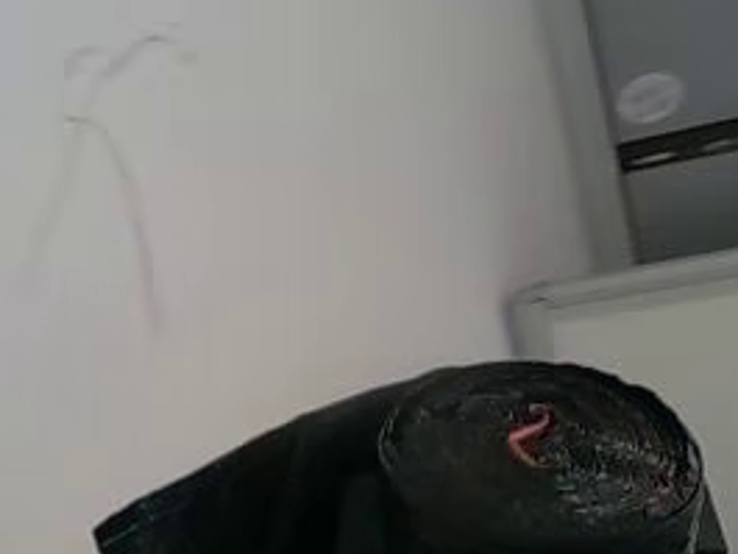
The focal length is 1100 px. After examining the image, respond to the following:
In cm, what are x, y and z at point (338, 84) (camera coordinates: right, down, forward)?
(-1.7, -12.0, 72.3)

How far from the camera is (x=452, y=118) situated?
2.867ft

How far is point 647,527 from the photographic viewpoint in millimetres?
141

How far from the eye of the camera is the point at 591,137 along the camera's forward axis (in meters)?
1.217

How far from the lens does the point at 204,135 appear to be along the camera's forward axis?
593 mm

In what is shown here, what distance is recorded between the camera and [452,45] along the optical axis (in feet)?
2.935

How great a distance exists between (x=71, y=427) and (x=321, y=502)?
331 mm

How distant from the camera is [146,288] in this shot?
535 mm

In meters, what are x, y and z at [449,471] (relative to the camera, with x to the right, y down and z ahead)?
(0.011, 0.027, 0.151)

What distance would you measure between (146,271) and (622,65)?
2.905 feet

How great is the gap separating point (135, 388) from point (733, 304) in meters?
0.567

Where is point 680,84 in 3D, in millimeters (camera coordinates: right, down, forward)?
(362, -222, 1266)

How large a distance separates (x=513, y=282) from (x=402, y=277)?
0.689 feet

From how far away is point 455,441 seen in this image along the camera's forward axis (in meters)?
0.156

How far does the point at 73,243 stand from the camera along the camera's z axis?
501 mm

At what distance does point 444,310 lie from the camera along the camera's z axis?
2.665 feet

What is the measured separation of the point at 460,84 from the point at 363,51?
0.161 meters
